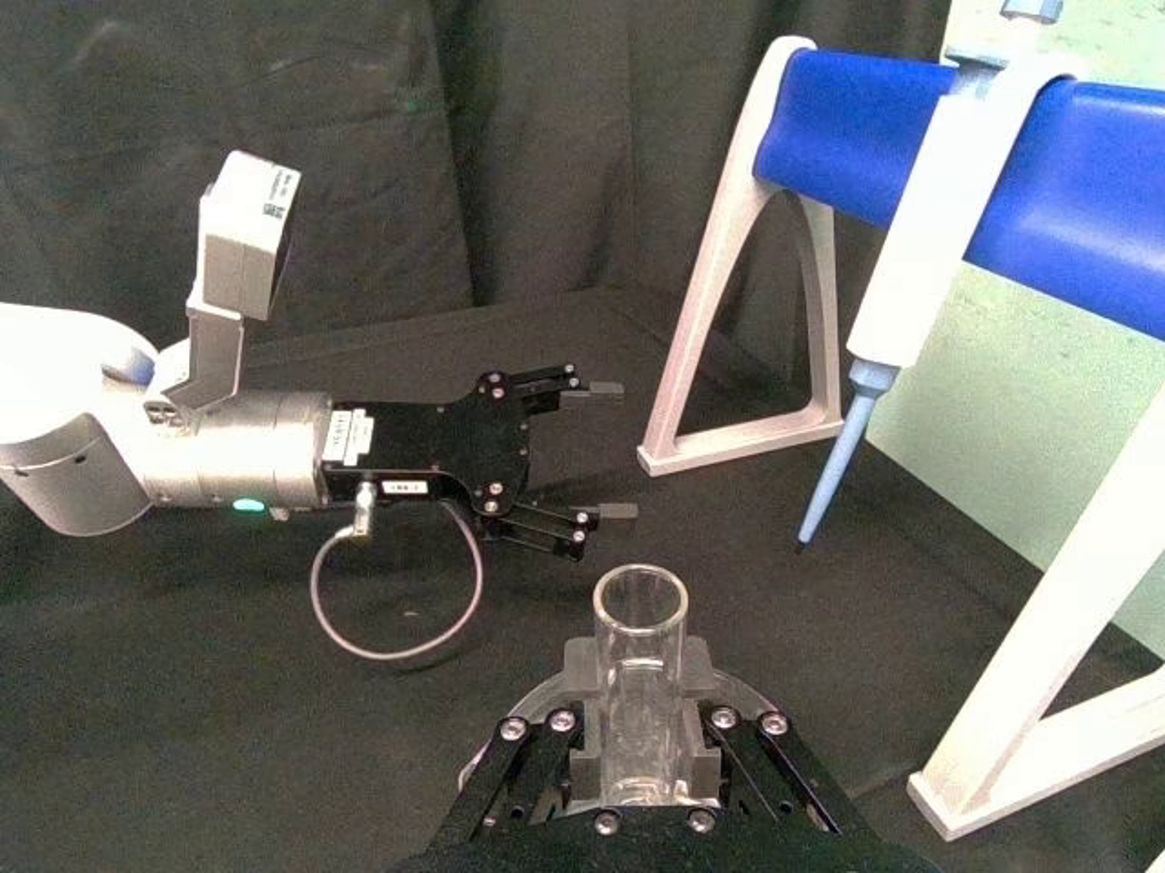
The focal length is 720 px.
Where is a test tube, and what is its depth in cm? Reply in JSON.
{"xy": [641, 599], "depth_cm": 14.6}
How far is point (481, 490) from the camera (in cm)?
33.0
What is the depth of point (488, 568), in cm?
43.4
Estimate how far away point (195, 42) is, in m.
0.568
